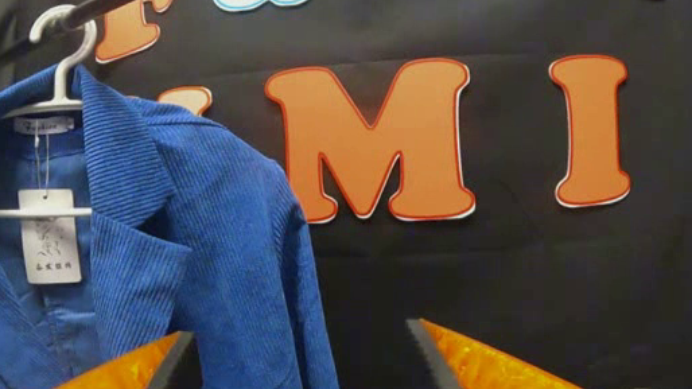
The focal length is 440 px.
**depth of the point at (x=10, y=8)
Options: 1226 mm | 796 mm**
796 mm

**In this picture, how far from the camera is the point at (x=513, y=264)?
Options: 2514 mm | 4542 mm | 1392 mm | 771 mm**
771 mm

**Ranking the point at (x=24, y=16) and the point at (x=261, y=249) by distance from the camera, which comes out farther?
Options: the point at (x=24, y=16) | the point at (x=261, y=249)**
the point at (x=24, y=16)

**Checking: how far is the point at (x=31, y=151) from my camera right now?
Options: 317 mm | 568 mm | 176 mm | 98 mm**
317 mm

